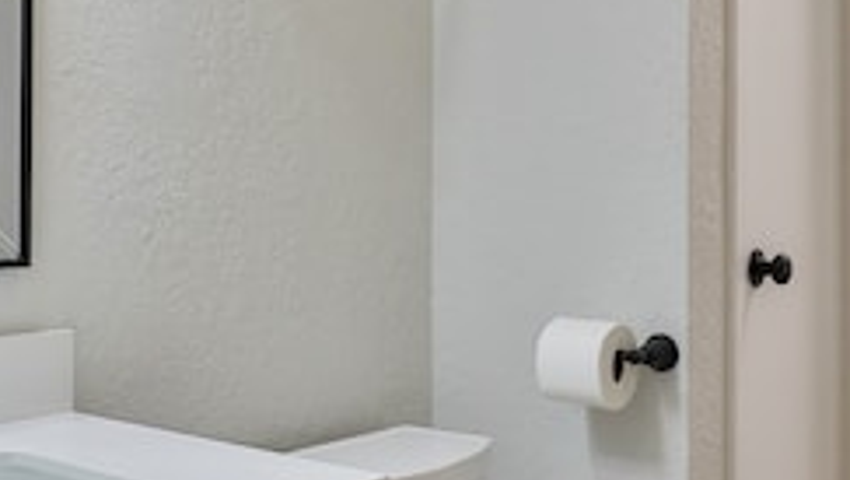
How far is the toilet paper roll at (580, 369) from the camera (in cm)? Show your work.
Edge pixels: (533, 367), (640, 368)
Actual span ≈ 16.0 cm
Span in the image = √((640 - 533)² + (368 - 367)²) = 107 px
Focal length ≈ 1100 px
Distance from the camera = focal length × actual span / span in the image = 1100 × 16.0 / 107 = 164.5 cm
